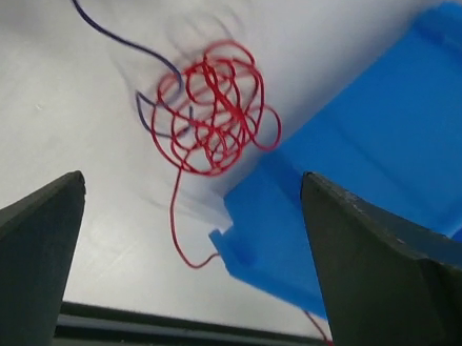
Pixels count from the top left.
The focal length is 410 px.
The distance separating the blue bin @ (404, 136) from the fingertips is 15.7 centimeters.
